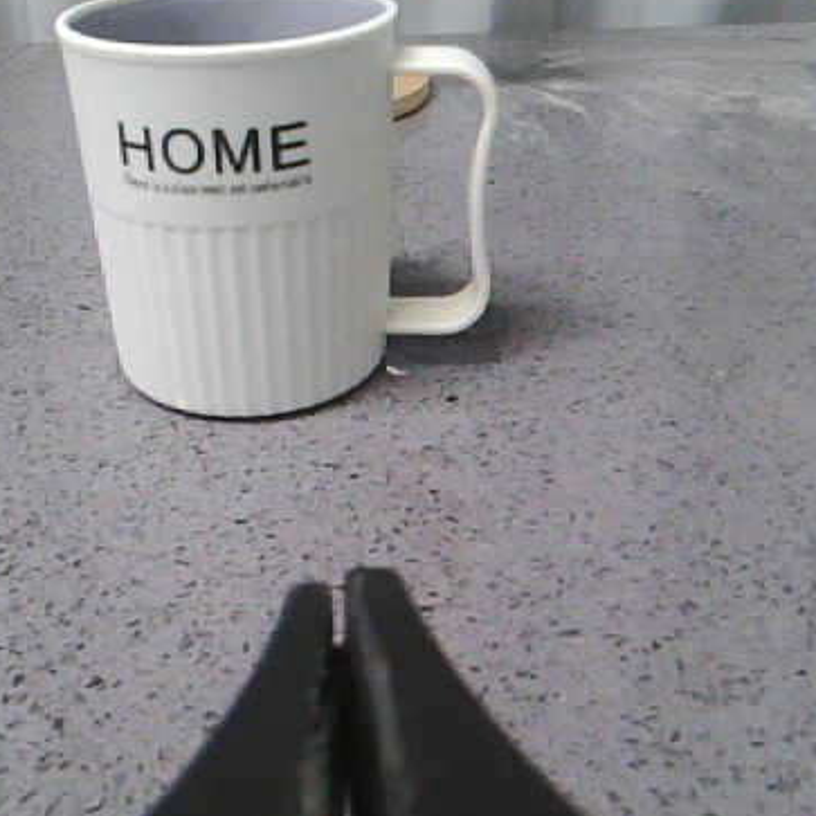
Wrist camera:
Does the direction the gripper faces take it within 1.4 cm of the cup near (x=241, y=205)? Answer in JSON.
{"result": false}
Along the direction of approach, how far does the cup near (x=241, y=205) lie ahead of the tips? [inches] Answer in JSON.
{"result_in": 6.1}
